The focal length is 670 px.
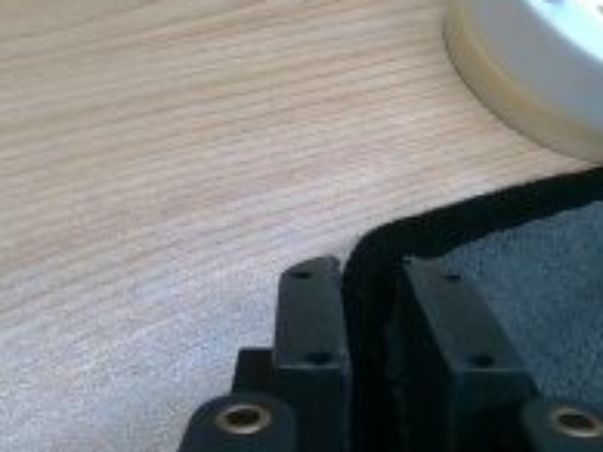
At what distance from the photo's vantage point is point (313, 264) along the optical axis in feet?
0.343

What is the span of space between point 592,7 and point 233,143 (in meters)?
0.107

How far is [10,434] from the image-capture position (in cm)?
9.3

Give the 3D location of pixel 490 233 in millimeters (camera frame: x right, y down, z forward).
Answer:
(36, 2, 128)

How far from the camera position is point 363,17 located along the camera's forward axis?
0.561ft

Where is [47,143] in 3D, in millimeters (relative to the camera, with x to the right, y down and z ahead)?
(-46, -15, 124)

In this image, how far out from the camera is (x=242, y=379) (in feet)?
0.269

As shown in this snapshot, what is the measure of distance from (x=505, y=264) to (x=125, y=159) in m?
0.073

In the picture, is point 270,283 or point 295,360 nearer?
point 295,360

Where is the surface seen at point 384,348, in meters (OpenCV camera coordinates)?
(0.012, 0.018, 0.098)

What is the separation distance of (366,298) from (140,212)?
44mm

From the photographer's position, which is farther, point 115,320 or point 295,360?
point 115,320

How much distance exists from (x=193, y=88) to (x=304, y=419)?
0.087 metres

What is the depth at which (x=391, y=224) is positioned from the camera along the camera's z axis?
127 mm

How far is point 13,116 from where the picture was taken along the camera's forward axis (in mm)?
126

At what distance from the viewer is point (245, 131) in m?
0.139

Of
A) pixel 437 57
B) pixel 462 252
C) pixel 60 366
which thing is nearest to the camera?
pixel 60 366

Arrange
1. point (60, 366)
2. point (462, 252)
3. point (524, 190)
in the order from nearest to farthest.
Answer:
point (60, 366)
point (462, 252)
point (524, 190)

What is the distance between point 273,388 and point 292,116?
81 millimetres

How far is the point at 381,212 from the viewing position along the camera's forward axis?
5.28 inches

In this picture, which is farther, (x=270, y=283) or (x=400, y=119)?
(x=400, y=119)

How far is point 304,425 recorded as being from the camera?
7.5cm

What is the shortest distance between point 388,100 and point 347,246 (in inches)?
1.81
